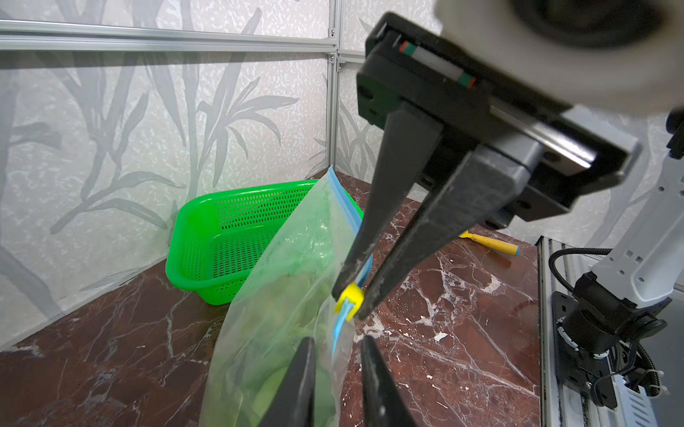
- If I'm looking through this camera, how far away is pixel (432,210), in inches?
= 3.5
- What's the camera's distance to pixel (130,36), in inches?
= 14.8
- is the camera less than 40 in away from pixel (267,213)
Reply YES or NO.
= YES
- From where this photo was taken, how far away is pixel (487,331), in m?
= 0.442
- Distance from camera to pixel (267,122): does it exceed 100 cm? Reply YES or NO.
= NO
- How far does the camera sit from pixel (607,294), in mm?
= 349
